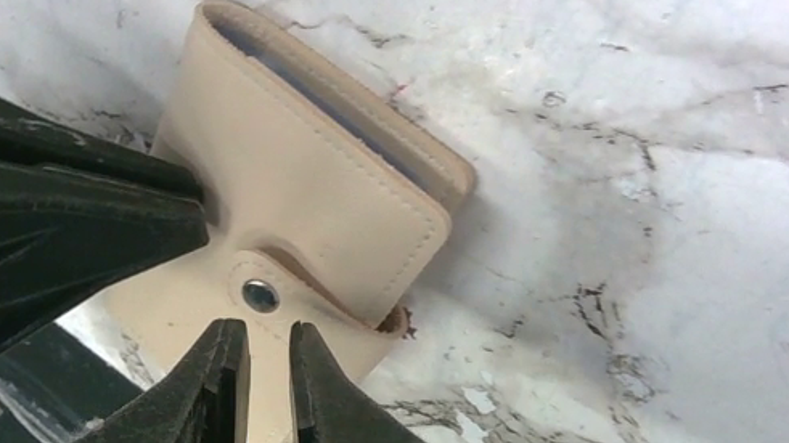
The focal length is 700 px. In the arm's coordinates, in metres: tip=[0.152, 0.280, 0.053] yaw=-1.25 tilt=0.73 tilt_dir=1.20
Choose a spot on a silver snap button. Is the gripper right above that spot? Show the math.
Silver snap button: pixel (261, 296)
Spot straight below the gripper: (319, 297)
Error right in the picture ≈ -0.019 m
Error up in the picture ≈ -0.005 m
Picture right, in the arm's axes = (cos(yaw), sin(yaw)) = (cos(-1.25), sin(-1.25)) = (0.315, -0.949)
Picture up, in the arm's axes = (-sin(yaw), cos(yaw)) = (0.949, 0.315)
Move = error right × picture right + error up × picture up = -0.019 × (0.315, -0.949) + (-0.005) × (0.949, 0.315) = (-0.011, 0.016) m
New position = tip + move = (0.152, 0.280) + (-0.011, 0.016) = (0.141, 0.296) m
Length of the move = √((-0.011)² + 0.016²) = 0.019 m
Lined up (within 0.02 m)? 0.019 < 0.02, so yes
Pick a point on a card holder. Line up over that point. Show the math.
Card holder: pixel (336, 186)
Spot straight below the gripper: (319, 297)
Error right in the picture ≈ 0.003 m
Error up in the picture ≈ 0.028 m
Picture right, in the arm's axes = (cos(yaw), sin(yaw)) = (cos(-1.25), sin(-1.25)) = (0.315, -0.949)
Picture up, in the arm's axes = (-sin(yaw), cos(yaw)) = (0.949, 0.315)
Move = error right × picture right + error up × picture up = 0.003 × (0.315, -0.949) + 0.028 × (0.949, 0.315) = (0.028, 0.006) m
New position = tip + move = (0.152, 0.280) + (0.028, 0.006) = (0.180, 0.286) m
Length of the move = √(0.028² + 0.006²) = 0.029 m
Lined up already (within 0.02 m)? 0.029 ≥ 0.02, so no
